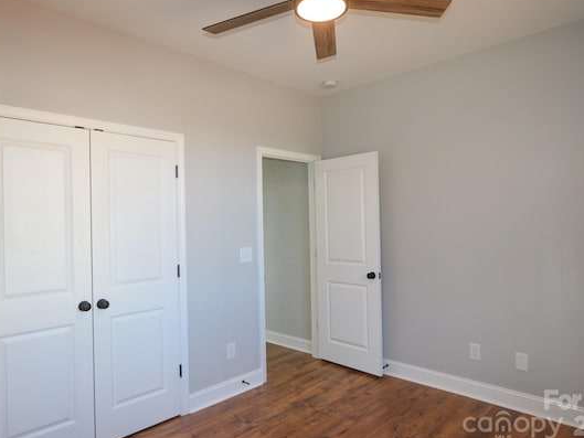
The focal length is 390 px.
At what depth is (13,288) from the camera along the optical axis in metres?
2.28

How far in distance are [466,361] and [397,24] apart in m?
2.66

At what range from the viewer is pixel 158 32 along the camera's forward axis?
2762 millimetres

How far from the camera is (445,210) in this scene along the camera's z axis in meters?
3.28

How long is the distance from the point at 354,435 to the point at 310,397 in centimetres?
65

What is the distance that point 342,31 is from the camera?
2.74 m

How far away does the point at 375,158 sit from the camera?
3.55 metres

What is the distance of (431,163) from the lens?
3.36 metres

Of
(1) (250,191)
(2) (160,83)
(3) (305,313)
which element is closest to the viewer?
(2) (160,83)

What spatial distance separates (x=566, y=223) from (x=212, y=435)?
2862mm

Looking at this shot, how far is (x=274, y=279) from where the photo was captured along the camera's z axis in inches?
190

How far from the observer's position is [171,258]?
292cm

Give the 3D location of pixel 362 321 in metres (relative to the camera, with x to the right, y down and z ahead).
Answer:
(0.67, 0.97, 3.66)

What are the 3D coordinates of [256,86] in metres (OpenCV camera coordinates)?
(-0.32, -1.22, 3.58)

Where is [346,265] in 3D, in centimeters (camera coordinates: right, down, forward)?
(53, 45, 378)

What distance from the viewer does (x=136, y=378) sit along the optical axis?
2737mm

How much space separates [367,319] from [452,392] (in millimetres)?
914

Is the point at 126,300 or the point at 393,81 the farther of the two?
the point at 393,81

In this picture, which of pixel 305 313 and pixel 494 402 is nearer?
pixel 494 402

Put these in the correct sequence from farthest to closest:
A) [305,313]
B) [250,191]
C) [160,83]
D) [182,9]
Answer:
[305,313] > [250,191] > [160,83] > [182,9]

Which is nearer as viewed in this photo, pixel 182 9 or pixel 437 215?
pixel 182 9

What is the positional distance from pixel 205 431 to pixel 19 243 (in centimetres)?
171

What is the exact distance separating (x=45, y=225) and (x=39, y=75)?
906 mm
